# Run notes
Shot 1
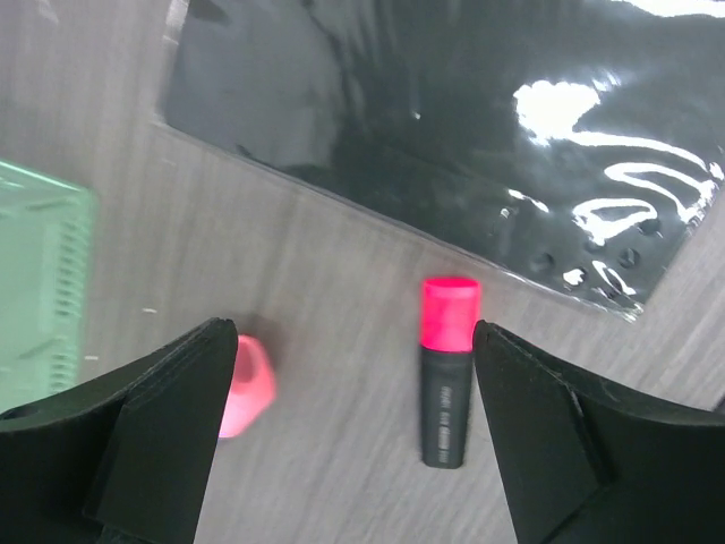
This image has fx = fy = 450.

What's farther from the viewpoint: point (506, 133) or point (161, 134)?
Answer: point (161, 134)
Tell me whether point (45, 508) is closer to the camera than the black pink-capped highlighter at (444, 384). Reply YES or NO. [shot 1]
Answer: YES
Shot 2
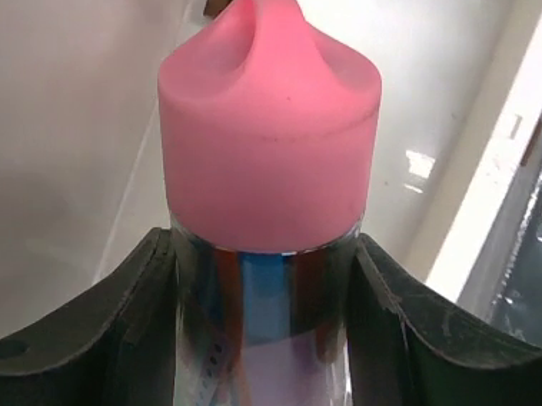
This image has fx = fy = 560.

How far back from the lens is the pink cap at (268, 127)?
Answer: 0.092 m
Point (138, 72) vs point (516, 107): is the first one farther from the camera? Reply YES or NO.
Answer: NO
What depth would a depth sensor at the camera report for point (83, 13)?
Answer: 0.105 m
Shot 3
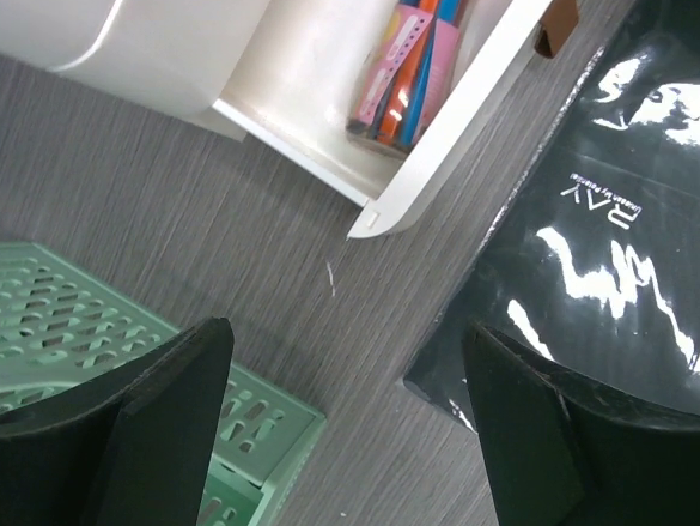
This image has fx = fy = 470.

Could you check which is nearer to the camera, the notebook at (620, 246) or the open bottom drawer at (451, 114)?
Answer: the open bottom drawer
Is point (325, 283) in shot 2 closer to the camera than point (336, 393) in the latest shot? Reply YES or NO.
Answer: YES
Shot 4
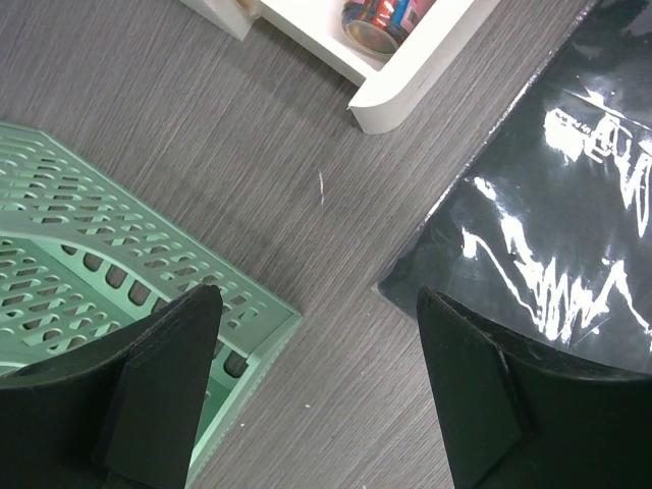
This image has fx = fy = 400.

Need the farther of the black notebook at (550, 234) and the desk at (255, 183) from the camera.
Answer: the desk
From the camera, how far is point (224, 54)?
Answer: 0.282 m
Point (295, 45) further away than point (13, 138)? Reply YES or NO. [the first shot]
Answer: NO
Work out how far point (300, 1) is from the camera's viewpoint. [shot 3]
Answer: 0.285 m
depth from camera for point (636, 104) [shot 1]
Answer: 0.177 m
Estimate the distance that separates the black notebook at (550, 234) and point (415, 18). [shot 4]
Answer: 0.152 m
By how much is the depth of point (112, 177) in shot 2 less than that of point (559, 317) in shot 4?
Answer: 0.109 m
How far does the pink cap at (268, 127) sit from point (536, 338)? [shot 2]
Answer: 0.246 m
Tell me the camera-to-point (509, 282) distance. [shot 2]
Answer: 0.283 m
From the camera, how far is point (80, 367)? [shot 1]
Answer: 0.268 m
